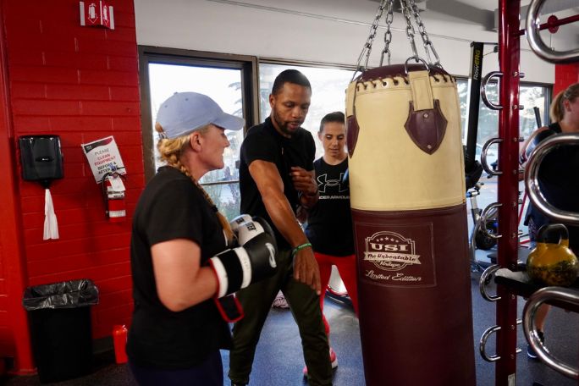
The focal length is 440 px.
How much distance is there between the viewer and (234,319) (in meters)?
1.31

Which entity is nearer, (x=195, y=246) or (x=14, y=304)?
(x=195, y=246)

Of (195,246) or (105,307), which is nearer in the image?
(195,246)

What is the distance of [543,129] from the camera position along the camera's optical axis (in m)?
2.39

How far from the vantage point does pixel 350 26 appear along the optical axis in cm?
471

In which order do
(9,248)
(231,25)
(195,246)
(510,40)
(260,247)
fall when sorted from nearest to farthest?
(195,246), (260,247), (510,40), (9,248), (231,25)

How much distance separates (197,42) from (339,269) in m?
2.35

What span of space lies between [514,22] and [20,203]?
2.75m

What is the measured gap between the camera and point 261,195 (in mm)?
2037

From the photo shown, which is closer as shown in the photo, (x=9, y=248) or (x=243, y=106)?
(x=9, y=248)

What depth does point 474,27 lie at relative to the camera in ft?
18.4

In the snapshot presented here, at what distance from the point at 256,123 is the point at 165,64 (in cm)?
94

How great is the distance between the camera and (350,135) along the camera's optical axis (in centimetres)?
166

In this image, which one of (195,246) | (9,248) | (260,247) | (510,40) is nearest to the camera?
(195,246)

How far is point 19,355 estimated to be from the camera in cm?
275

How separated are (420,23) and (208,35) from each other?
257 centimetres

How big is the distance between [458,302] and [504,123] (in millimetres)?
719

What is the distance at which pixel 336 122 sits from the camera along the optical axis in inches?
108

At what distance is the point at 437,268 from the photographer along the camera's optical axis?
1535 millimetres

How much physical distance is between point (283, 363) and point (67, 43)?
238 cm

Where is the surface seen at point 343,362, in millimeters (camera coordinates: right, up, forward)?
(331, -1044, 2732)

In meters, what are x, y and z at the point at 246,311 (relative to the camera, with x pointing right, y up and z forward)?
(-0.20, -0.56, 2.09)

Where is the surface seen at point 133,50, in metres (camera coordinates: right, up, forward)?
(-1.03, 0.94, 2.94)
